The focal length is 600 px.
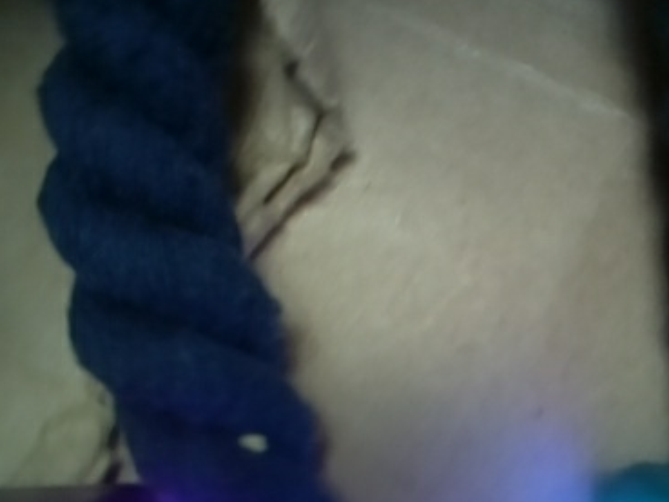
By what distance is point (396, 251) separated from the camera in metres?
0.065

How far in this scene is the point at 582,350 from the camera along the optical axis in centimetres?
6.2

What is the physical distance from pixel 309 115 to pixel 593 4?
0.116 ft

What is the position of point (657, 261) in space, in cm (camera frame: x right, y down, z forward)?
(3.5, 0.1, 6.3)

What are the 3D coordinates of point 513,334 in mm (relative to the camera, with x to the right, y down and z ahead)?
(19, 9, 63)

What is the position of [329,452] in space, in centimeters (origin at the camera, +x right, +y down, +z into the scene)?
(-0.1, 2.1, 6.1)

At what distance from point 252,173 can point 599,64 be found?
41mm

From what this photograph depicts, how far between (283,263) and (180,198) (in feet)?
0.042

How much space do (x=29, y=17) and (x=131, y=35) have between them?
25mm

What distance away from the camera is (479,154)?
0.067m

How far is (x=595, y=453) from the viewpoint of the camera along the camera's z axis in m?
0.059

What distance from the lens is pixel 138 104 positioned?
0.203ft

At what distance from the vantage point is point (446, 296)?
6.4cm

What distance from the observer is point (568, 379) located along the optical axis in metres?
0.061

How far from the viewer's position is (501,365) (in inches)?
2.44

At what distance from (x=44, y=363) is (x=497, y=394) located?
5.0cm

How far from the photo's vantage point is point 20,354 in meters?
0.067

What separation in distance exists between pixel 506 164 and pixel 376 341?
2.4 centimetres
